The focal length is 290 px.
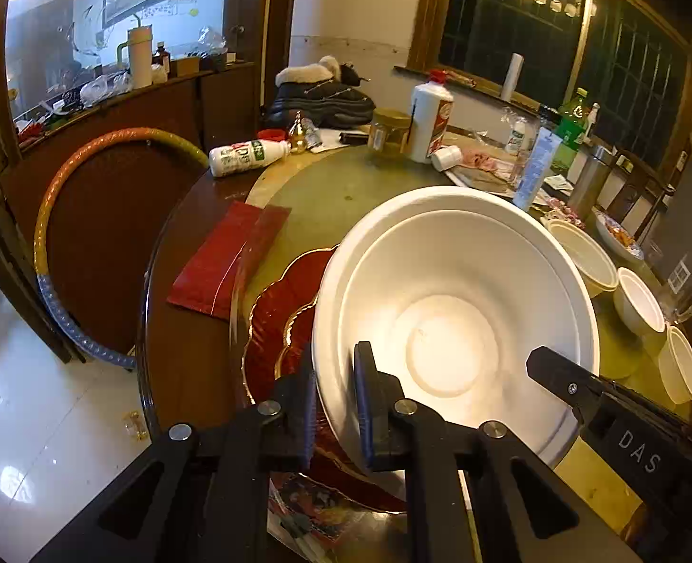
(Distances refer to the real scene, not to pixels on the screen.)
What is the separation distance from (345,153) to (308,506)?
51.5cm

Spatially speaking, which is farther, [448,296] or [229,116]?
[229,116]

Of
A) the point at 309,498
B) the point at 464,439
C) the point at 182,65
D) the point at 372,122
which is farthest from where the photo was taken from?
the point at 182,65

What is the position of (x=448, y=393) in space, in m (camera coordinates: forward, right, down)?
(0.150, 0.058, 0.063)

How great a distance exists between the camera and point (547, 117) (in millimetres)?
472

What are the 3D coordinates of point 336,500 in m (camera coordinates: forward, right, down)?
(0.143, -0.005, 0.134)

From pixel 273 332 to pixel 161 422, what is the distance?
130mm

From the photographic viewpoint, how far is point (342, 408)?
0.311 feet

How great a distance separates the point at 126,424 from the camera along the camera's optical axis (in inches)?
27.60

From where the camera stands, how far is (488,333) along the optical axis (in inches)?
6.59

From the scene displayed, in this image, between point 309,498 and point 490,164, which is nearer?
point 309,498

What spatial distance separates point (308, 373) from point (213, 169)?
422mm

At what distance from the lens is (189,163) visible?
0.960 metres

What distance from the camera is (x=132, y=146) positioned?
2.329 ft

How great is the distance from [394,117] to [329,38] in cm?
142.7

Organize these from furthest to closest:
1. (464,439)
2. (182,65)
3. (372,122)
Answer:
1. (182,65)
2. (372,122)
3. (464,439)

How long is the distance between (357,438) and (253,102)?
1533 millimetres

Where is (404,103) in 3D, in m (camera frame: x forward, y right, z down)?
(1.454, 0.350, -1.024)

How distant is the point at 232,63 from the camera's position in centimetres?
102.1

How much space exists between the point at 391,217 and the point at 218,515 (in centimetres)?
13.7

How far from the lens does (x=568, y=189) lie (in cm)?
57.1

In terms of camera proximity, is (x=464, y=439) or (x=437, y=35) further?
(x=437, y=35)

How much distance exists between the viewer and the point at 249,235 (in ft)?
1.025
